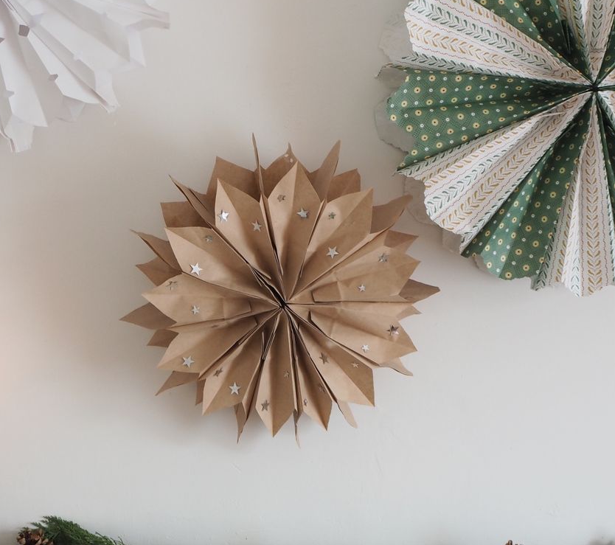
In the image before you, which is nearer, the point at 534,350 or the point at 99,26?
the point at 99,26

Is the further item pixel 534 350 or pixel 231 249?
pixel 534 350

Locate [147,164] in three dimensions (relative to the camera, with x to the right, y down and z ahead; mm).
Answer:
(-214, -144, 957)

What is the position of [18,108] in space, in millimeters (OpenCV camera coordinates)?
(-345, -196, 848)

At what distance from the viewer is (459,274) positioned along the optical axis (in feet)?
3.28

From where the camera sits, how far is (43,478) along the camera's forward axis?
964mm

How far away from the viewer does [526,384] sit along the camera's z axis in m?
1.02

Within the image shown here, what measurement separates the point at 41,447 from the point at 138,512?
157 millimetres

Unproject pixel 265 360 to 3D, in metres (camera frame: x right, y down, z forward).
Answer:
(-0.05, 0.11, 0.89)

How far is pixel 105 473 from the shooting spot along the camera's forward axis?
3.18 feet

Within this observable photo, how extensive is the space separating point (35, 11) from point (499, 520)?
0.89m

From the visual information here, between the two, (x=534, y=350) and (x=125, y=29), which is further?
(x=534, y=350)

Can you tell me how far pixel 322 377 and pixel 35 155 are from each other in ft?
1.56

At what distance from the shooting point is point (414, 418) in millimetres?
1001

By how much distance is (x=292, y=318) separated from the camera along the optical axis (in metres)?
0.88

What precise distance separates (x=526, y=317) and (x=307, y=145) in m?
0.39

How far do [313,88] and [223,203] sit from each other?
0.76 ft

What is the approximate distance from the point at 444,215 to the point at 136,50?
1.39 feet

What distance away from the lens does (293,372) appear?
878mm

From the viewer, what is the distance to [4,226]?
946 millimetres

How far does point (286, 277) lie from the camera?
87 cm
